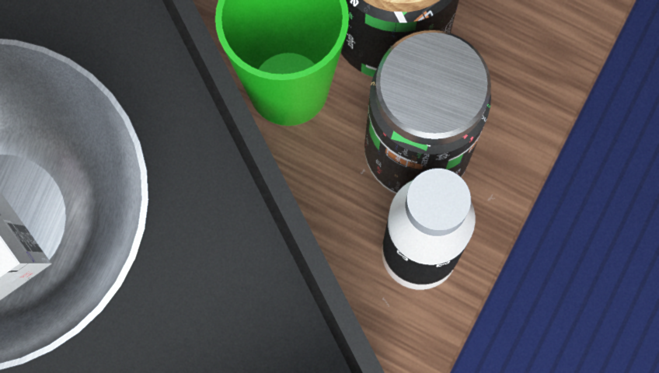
(1) which one closer to camera, the spot at pixel <388, 139> or the cup @ <283, 51>?
Solution: the spot at pixel <388, 139>
(2) What depth would a depth sensor at the camera report for the jar @ <426, 107>?
Solution: around 570 mm
(3) camera-to-spot at pixel <217, 145> minus camera-to-bottle @ <427, 229>?
Solution: around 129 mm
